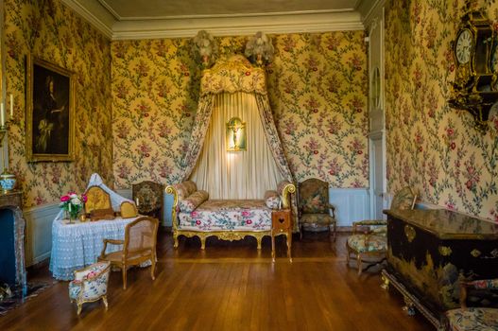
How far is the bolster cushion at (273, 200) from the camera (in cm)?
569.9
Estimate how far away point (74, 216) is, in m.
4.559
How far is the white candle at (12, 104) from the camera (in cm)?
414.6
